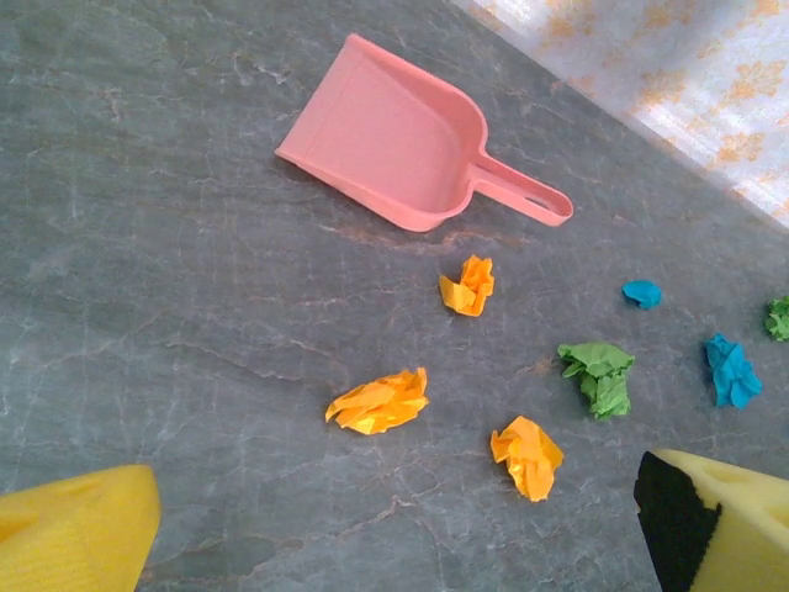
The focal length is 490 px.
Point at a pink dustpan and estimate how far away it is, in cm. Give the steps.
Position in the image: (395, 136)
Edge pixels: (316, 91), (532, 219)
Span in pixels = sqrt((532 - 316)^2 + (219 - 91)^2) = 251 px
Actual span ≈ 20.1 cm
Distance = focal length * actual span / span in pixels = 490 * 20.1 / 251 = 39.2 cm
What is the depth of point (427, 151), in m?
0.375
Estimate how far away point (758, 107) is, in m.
0.552
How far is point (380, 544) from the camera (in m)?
0.250
